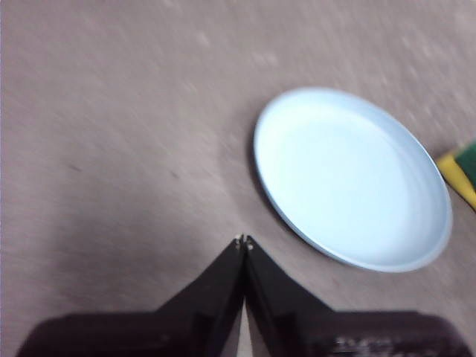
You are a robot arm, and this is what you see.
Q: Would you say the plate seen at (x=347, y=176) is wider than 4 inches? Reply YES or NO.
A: YES.
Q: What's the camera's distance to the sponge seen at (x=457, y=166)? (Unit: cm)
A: 38.1
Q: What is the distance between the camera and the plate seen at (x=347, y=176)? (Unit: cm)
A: 33.3
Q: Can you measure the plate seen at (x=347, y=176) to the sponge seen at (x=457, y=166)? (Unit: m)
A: 0.145
